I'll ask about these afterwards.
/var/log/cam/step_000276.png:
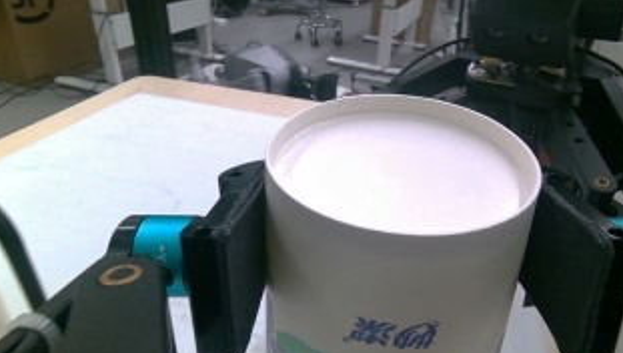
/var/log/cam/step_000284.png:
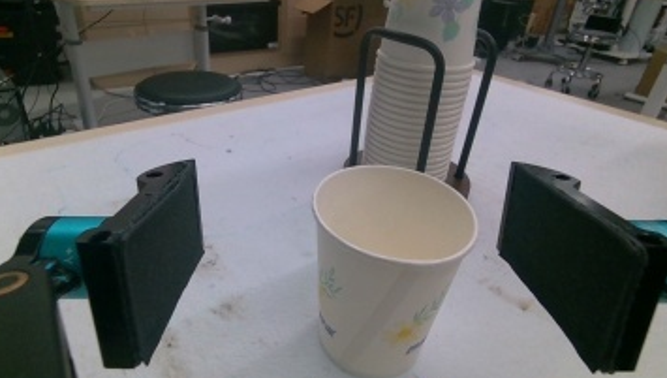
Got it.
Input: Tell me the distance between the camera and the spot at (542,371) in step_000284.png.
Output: The spot at (542,371) in step_000284.png sits about 20.7 cm away.
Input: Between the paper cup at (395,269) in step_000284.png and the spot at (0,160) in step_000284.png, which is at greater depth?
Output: That would be the spot at (0,160) in step_000284.png.
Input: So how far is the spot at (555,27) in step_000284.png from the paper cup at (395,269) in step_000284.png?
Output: Somewhere around 480.9 cm.
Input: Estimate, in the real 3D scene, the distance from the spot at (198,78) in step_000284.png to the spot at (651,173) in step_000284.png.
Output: approx 117.8 cm
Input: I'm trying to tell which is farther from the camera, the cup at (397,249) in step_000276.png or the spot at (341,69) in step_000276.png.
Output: The spot at (341,69) in step_000276.png, I'd say.
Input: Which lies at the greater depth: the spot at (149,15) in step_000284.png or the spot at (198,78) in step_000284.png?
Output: My answer is the spot at (149,15) in step_000284.png.
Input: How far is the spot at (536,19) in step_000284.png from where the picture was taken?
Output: 448.7 cm, roughly.
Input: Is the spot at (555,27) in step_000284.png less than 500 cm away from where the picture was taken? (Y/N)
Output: Y
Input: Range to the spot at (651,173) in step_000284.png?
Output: Somewhere near 43.0 cm.
